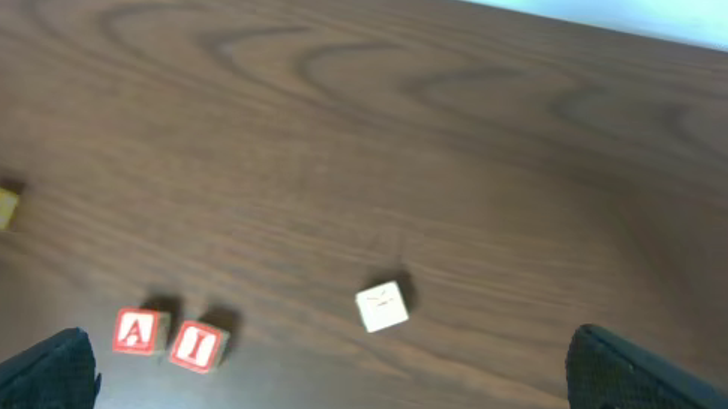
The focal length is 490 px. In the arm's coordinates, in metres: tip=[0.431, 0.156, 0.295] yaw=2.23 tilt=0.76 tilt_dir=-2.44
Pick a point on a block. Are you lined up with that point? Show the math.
Block: at (379, 301)
Where the gripper would land, going straight down: (338, 357)
Offset right in the picture ~ 0.031 m
Offset up in the picture ~ 0.040 m
Picture right, in the arm's axes = (cos(yaw), sin(yaw)) = (cos(2.23), sin(2.23)) = (-0.612, 0.790)
Picture up, in the arm's axes = (-sin(yaw), cos(yaw)) = (-0.790, -0.612)
Move = offset right * picture right + offset up * picture up = 0.031 * (-0.612, 0.790) + 0.040 * (-0.790, -0.612) = (-0.051, 0.000) m
Goal = tip + move = (0.431, 0.156) + (-0.051, 0.000) = (0.380, 0.156) m
Length of the move = sqrt((-0.051)**2 + 0.000**2) = 0.051 m
Lined up (within 0.02 m)? 0.051 >= 0.02, so no
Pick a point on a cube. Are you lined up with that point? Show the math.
Cube: at (199, 343)
Where the gripper would land, going straight down: (338, 357)
Offset right in the picture ~ -0.102 m
Offset up in the picture ~ 0.008 m
Picture right, in the arm's axes = (cos(yaw), sin(yaw)) = (cos(2.23), sin(2.23)) = (-0.612, 0.790)
Picture up, in the arm's axes = (-sin(yaw), cos(yaw)) = (-0.790, -0.612)
Move = offset right * picture right + offset up * picture up = -0.102 * (-0.612, 0.790) + 0.008 * (-0.790, -0.612) = (0.056, -0.085) m
Goal = tip + move = (0.431, 0.156) + (0.056, -0.085) = (0.487, 0.071) m
Length of the move = sqrt(0.056**2 + (-0.085)**2) = 0.102 m
Lined up (within 0.02 m)? 0.102 >= 0.02, so no
